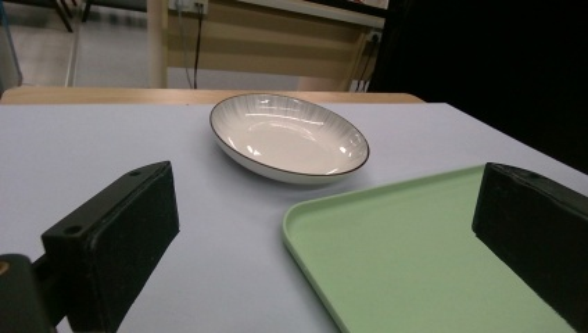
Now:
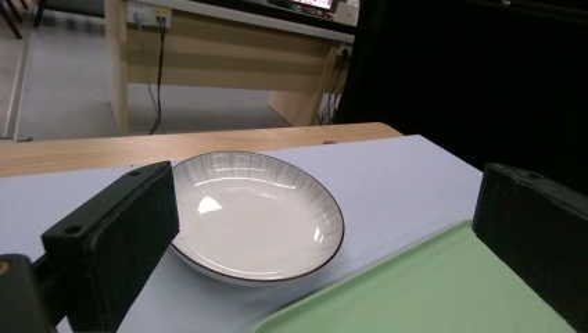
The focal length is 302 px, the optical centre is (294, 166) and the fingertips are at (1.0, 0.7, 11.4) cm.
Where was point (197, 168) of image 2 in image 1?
[242, 104]
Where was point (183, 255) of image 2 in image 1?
[231, 150]
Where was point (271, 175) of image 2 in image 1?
[305, 115]
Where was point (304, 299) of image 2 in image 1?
[331, 199]
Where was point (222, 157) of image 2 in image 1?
[263, 98]
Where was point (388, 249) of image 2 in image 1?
[409, 178]
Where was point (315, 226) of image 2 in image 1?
[343, 147]
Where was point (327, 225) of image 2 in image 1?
[354, 147]
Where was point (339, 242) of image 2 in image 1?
[364, 157]
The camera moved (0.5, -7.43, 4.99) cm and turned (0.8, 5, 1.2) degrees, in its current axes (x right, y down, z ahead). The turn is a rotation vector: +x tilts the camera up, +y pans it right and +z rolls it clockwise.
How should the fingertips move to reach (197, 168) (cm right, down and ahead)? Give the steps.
In image 1: (242, 104)
Lens distortion: small
With the camera's turn undone = (242, 104) rotated by (-0.8, -5, -1.2) degrees = (213, 109)
Disparity in y = 109 − 168 = -59 px
Pixels from centre = 109 − 166 = -57 px
Depth = (focal length × move down − pixels from centre × move ahead) / disparity = (302 × (-7.43) − (-57) × 4.99) / (-59) = (-2243.86 − (-284.43)) / (-59) = -1959.43 / (-59) = 33.2 cm
Right of the camera = (x − centre x) × depth / focal length = (197 − 294) × 33.2 / 302 = -10.7 cm
Down from the camera = (y − centre y) × depth / focal length = (168 − 166) × 33.2 / 302 = 0.2 cm
From the fingertips = (right, down, depth) − fingertips = (-10.7, 0.2, 33.2) − (1.0, 0.7, 11.4) = (-11.7, -0.5, 21.8) cm
Between the fingers? no
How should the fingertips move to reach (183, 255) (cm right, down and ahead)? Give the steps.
In image 1: (231, 150)
Lens distortion: small
With the camera's turn undone = (231, 150) rotated by (-0.8, -5, -1.2) degrees = (203, 156)
Disparity in y = 156 − 255 = -99 px
Pixels from centre = 156 − 166 = -10 px
Depth = (focal length × move down − pixels from centre × move ahead) / disparity = (302 × (-7.43) − (-10) × 4.99) / (-99) = (-2243.86 − (-49.9)) / (-99) = -2193.96 / (-99) = 22.2 cm
Right of the camera = (x − centre x) × depth / focal length = (183 − 294) × 22.2 / 302 = -8.2 cm
Down from the camera = (y − centre y) × depth / focal length = (255 − 166) × 22.2 / 302 = 6.5 cm
From the fingertips = (right, down, depth) − fingertips = (-8.2, 6.5, 22.2) − (1.0, 0.7, 11.4) = (-9.2, 5.8, 10.8) cm
Between the fingers? no
